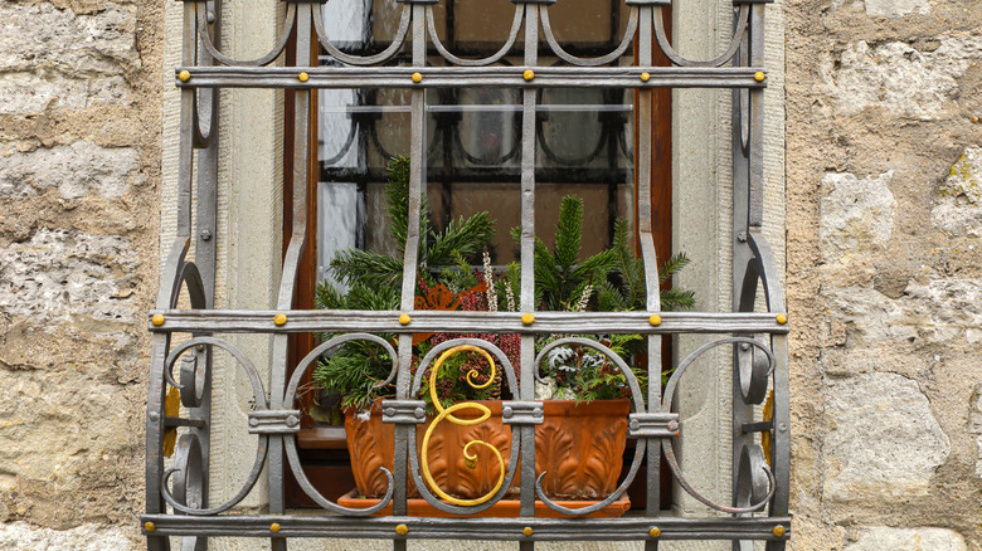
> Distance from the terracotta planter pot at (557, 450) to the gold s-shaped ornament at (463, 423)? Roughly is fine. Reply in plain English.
The gold s-shaped ornament at (463, 423) and the terracotta planter pot at (557, 450) are 0.2 metres apart.
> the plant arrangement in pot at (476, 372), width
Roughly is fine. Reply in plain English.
The plant arrangement in pot at (476, 372) measures 0.5 metres across.
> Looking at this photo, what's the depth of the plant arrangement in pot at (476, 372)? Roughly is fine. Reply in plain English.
The plant arrangement in pot at (476, 372) is at a depth of 1.8 metres.
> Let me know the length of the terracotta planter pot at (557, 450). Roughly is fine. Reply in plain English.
Lengthwise, the terracotta planter pot at (557, 450) comes in at around 0.4 metres.
